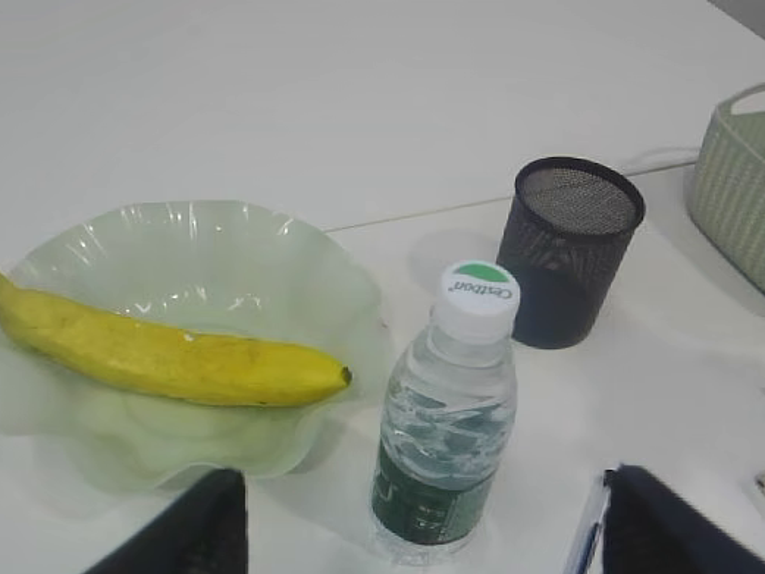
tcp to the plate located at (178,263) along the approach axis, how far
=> roughly 0.355 m
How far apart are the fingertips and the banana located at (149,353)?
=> roughly 0.325 m
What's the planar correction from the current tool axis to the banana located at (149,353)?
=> left: 0.153 m, down: 0.086 m
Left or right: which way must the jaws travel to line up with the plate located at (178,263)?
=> left
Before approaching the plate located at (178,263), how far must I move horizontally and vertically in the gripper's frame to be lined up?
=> left: 0.158 m, down: 0.057 m
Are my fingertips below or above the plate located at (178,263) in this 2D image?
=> below
